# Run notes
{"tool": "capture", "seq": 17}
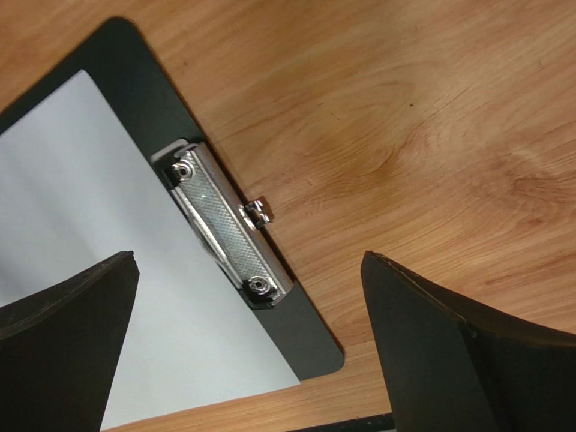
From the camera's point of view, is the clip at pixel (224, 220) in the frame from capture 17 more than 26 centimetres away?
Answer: Nope.
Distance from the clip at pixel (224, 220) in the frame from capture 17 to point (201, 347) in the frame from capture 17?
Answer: 9.6 centimetres.
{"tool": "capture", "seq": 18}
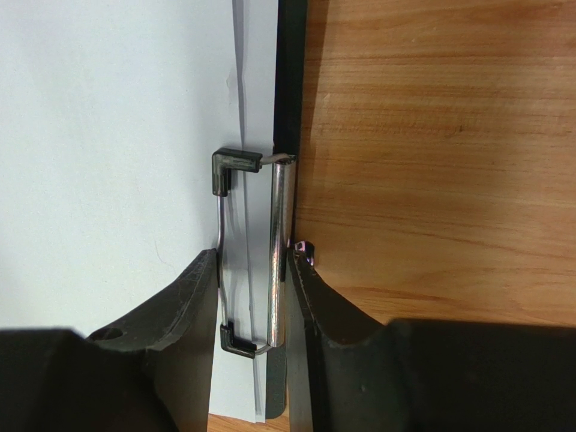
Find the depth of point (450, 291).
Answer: 14.3 centimetres.
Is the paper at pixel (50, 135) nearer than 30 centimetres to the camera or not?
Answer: Yep.
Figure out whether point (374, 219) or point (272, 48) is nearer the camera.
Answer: Point (272, 48).
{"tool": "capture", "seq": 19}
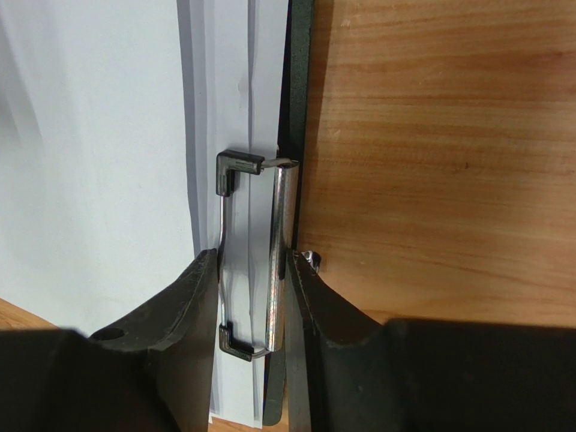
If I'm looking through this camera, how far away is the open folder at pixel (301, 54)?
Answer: 12.1 centimetres.
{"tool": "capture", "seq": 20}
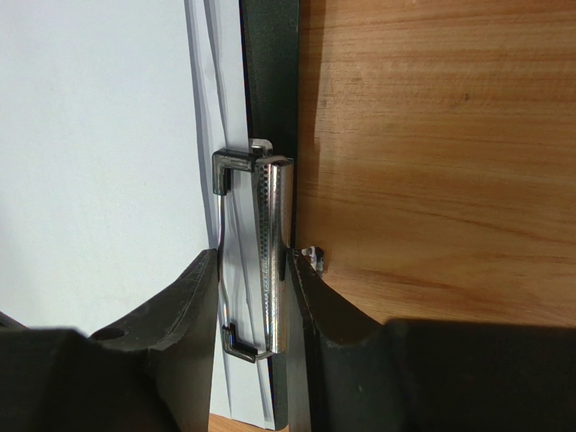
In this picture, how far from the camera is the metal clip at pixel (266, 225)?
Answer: 14.1 centimetres.
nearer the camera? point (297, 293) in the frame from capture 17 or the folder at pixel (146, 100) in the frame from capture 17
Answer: The folder at pixel (146, 100) in the frame from capture 17.
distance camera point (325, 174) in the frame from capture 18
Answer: 13.7 centimetres.
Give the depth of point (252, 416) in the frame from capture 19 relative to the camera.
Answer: 21.5 centimetres.
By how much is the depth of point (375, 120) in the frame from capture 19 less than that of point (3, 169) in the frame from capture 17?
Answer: 7.4 centimetres.
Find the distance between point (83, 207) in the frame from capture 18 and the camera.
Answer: 18.7 centimetres.
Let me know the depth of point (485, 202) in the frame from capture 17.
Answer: 17.7 centimetres.
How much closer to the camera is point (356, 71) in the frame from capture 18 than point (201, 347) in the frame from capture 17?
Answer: 12.3 centimetres.
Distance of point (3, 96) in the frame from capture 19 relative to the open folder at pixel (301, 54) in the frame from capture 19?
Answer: 15.6 centimetres.
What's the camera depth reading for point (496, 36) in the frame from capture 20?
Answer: 10.1 centimetres.
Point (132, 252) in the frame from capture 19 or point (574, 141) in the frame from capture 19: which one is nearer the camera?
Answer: Point (574, 141) in the frame from capture 19.
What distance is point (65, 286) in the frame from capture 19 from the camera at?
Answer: 23.5 centimetres.
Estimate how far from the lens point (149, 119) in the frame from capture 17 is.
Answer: 17.7 centimetres.
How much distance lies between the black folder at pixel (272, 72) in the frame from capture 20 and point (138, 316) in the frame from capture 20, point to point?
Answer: 8.5 centimetres.
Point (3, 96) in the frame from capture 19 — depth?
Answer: 17.7 centimetres.
